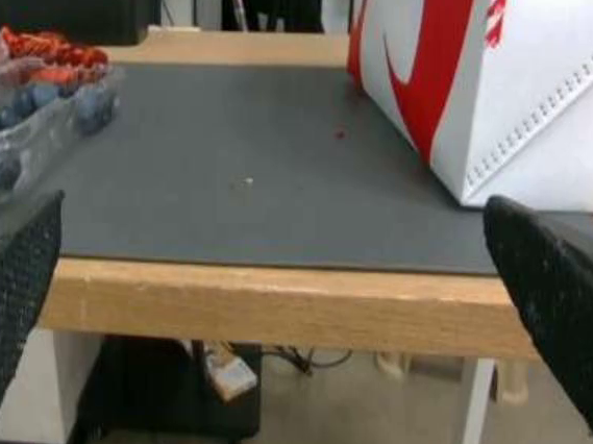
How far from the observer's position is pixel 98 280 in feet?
0.71

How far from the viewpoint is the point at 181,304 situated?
0.22 metres

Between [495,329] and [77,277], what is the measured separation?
0.18 meters

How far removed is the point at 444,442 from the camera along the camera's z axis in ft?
4.29

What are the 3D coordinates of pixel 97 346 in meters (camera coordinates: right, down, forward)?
(-0.531, 0.251, 1.299)

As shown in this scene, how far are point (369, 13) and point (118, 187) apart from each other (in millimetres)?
237

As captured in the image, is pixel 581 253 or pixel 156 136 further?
pixel 156 136

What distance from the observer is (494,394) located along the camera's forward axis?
1431 millimetres

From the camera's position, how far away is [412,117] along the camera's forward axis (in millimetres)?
346

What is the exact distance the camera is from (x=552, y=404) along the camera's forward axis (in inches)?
56.58

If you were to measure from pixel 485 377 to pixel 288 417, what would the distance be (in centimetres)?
53.0

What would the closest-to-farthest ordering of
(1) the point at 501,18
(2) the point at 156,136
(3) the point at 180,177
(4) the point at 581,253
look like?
(4) the point at 581,253
(1) the point at 501,18
(3) the point at 180,177
(2) the point at 156,136

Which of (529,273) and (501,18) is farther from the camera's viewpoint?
(501,18)

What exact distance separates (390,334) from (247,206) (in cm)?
9.5

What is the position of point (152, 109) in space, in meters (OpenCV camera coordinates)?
(-0.127, -0.073, 0.428)

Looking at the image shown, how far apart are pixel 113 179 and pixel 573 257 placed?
26.0 cm

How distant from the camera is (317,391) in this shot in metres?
1.40

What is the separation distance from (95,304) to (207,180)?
0.10 metres

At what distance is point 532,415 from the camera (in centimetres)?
139.2

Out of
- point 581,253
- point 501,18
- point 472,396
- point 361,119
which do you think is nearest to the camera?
point 581,253

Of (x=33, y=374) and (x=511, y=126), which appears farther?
(x=33, y=374)

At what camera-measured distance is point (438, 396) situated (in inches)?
56.38

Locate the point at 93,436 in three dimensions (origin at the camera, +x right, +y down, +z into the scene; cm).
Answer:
(-49.5, 39.2, 119.0)
